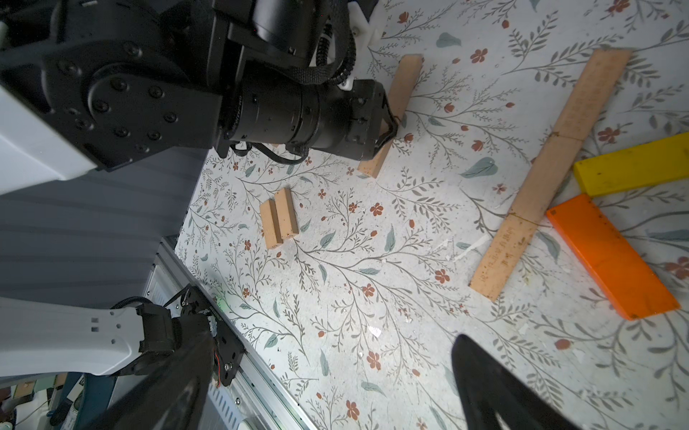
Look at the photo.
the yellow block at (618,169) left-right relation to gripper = right
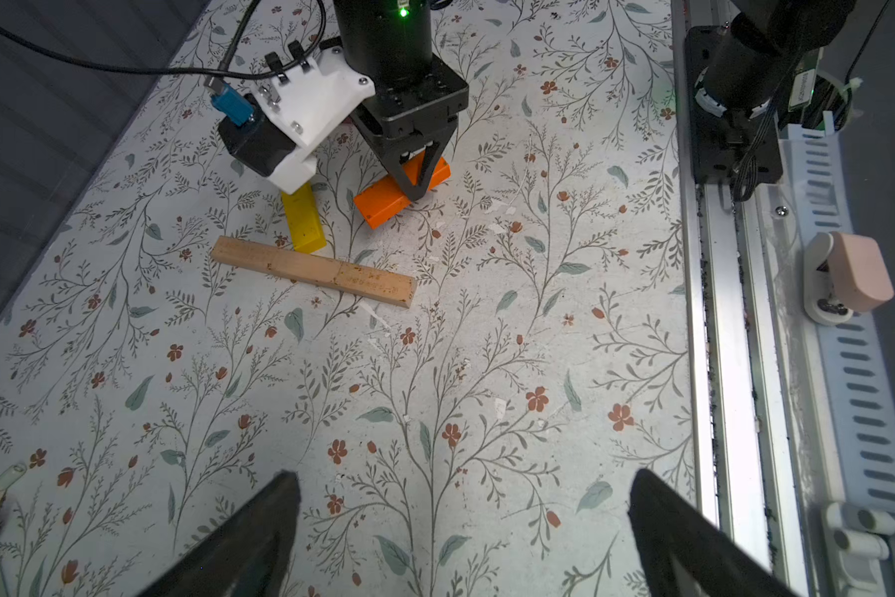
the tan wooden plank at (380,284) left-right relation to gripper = left
